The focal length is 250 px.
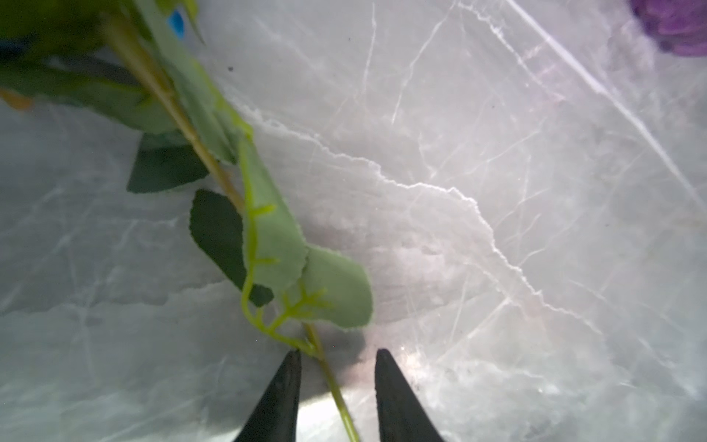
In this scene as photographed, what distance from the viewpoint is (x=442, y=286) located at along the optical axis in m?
0.113

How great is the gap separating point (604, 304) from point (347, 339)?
15.4 centimetres

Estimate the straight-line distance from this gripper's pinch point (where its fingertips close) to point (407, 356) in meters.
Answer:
0.035

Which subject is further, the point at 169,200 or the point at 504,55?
the point at 504,55

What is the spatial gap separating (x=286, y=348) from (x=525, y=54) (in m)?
0.166

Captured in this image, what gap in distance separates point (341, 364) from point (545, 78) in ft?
0.525

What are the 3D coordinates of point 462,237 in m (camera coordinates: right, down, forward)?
(0.057, 0.006, 0.114)

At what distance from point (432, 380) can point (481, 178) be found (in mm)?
91

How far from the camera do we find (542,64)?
0.121 meters

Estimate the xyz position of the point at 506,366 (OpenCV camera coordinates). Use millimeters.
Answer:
(85, 68, 125)

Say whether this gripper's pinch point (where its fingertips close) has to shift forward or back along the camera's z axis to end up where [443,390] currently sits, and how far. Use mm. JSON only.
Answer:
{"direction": "forward", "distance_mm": 22}

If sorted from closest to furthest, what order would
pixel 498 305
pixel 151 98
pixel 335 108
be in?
pixel 151 98 → pixel 335 108 → pixel 498 305

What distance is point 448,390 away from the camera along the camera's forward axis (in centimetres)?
11.7

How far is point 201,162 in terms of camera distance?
8.3 centimetres

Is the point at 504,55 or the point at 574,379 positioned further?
the point at 574,379

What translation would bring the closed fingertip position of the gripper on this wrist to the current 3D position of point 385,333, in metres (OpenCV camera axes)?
(0.021, -0.006, 0.013)

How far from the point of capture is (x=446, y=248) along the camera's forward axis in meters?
0.112

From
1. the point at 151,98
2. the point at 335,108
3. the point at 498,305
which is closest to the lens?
the point at 151,98

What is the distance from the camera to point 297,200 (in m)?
0.094

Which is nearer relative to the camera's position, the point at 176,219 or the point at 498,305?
the point at 176,219

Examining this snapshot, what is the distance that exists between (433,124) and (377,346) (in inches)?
3.67

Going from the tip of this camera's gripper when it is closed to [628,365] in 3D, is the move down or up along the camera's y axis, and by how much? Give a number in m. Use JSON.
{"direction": "down", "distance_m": 0.029}

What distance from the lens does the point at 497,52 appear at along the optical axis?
114mm

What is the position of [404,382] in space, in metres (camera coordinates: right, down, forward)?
(0.021, 0.047, 0.077)

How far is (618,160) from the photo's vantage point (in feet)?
0.453

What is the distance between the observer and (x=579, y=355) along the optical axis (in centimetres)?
13.8

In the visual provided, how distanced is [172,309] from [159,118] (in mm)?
59
